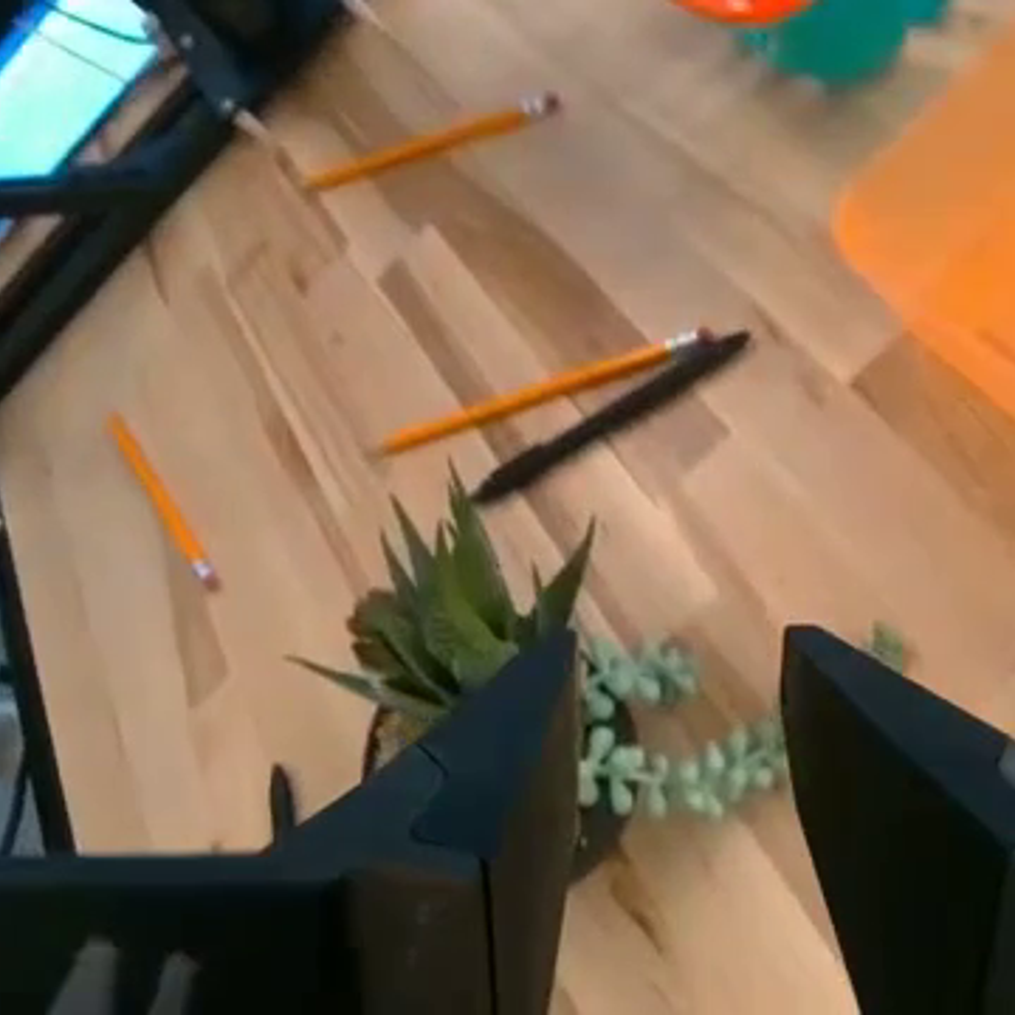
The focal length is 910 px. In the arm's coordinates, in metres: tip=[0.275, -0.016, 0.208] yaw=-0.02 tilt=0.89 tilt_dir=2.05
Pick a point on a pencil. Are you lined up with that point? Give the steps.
Pencil: at (528, 396)
Going straight down, the gripper lands at: (993, 804)
Error right in the image ≈ -0.173 m
Error up in the image ≈ 0.187 m
Image right, in the arm's axes = (cos(yaw), sin(yaw)) = (cos(-0.02), sin(-0.02)) = (1.000, -0.020)
Image up, in the arm's axes = (-sin(yaw), cos(yaw)) = (0.020, 1.000)
Move = error right · image right + error up · image up = -0.173 · (1.000, -0.020) + 0.187 · (0.020, 1.000) = (-0.169, 0.190) m
Target = tip + move = (0.275, -0.016) + (-0.169, 0.190) = (0.106, 0.174) m
Length of the move = √((-0.169)² + 0.190²) = 0.254 m
Lined up (within 0.02 m)? 0.254 ≥ 0.02, so no
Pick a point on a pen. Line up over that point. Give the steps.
Pen: at (616, 415)
Going straight down, the gripper lands at: (993, 804)
Error right in the image ≈ -0.127 m
Error up in the image ≈ 0.165 m
Image right, in the arm's axes = (cos(yaw), sin(yaw)) = (cos(-0.02), sin(-0.02)) = (1.000, -0.020)
Image up, in the arm's axes = (-sin(yaw), cos(yaw)) = (0.020, 1.000)
Move = error right · image right + error up · image up = -0.127 · (1.000, -0.020) + 0.165 · (0.020, 1.000) = (-0.124, 0.168) m
Target = tip + move = (0.275, -0.016) + (-0.124, 0.168) = (0.151, 0.152) m
Length of the move = √((-0.124)² + 0.168²) = 0.209 m
Already lined up (within 0.02 m)? 0.209 ≥ 0.02, so no
